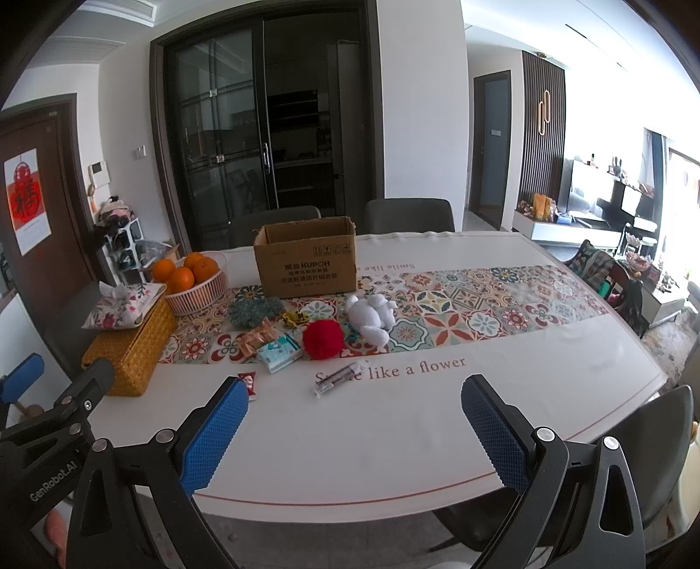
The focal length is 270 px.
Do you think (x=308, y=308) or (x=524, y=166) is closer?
(x=308, y=308)

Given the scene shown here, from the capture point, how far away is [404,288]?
67.7 cm

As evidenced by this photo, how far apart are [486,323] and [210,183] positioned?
1916 millimetres

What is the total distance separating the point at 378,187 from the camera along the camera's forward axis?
1653 millimetres

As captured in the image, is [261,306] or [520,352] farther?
[261,306]

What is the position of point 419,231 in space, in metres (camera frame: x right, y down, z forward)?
(0.258, -0.275, 1.020)

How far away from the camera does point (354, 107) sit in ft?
4.95

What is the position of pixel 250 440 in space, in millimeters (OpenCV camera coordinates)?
(-158, 212, 353)

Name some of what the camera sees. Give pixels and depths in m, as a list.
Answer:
- open cardboard box (307, 257): 0.598 m
- green knitted cloth (256, 312): 0.576 m
- tissue pack (280, 351): 0.474 m
- red pompom (323, 338): 0.473 m
- white plush toy (371, 316): 0.514 m
- small tube (341, 377): 0.442 m

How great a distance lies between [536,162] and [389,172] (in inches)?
80.36

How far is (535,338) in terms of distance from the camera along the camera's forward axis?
0.49 metres

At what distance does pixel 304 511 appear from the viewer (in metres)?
0.27

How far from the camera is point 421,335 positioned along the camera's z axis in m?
0.54

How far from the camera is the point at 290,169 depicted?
3195mm

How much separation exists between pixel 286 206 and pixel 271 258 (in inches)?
126.29

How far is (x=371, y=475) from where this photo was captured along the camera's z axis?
0.31 meters

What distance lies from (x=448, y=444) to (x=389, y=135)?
5.508 feet

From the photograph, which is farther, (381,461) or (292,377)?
(292,377)
